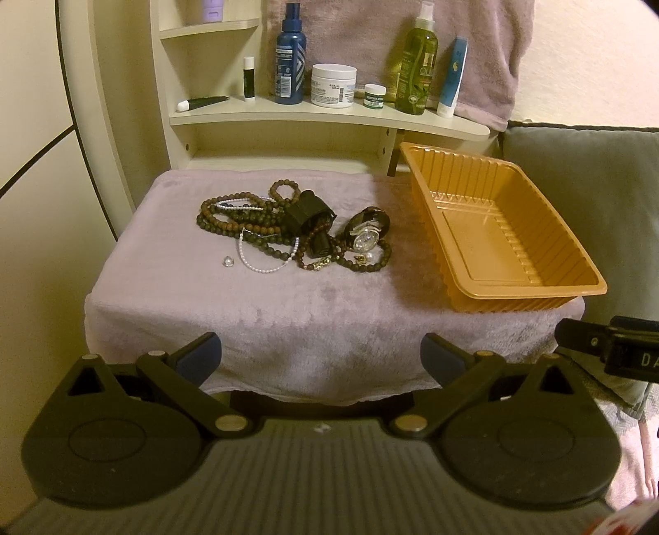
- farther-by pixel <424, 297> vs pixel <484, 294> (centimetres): 7
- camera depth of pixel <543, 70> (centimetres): 40
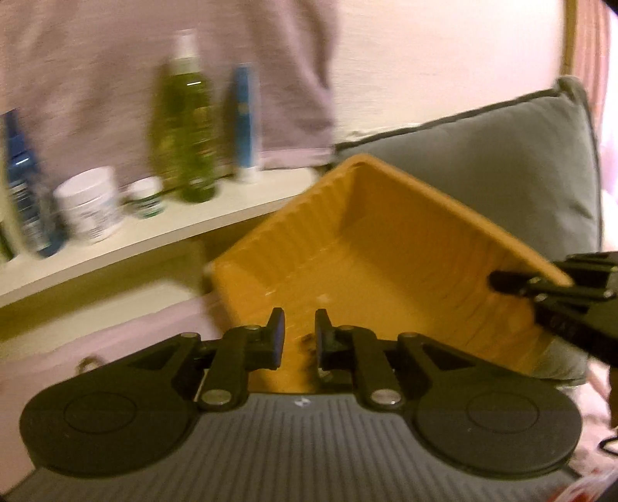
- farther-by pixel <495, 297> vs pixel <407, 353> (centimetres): 13
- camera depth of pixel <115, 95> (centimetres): 22
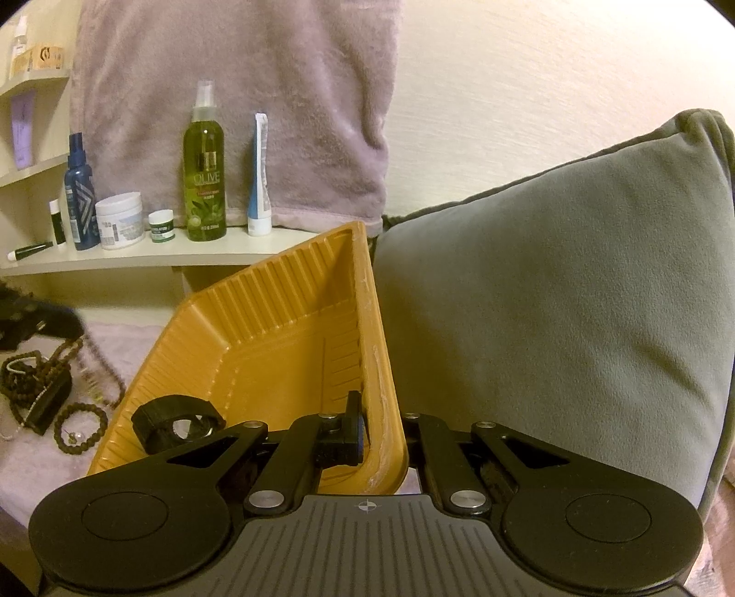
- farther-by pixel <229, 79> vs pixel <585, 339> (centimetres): 15
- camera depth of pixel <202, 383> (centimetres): 28
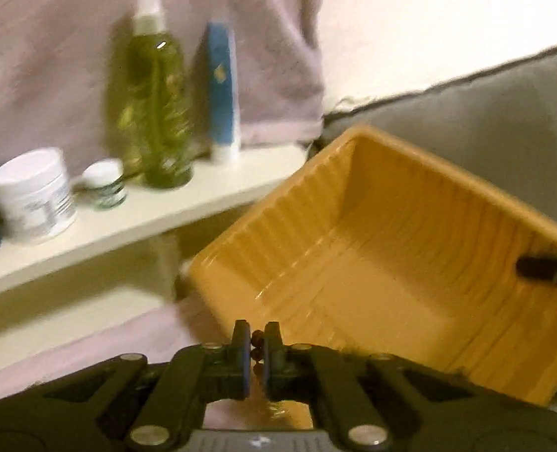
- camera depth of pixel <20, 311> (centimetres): 32
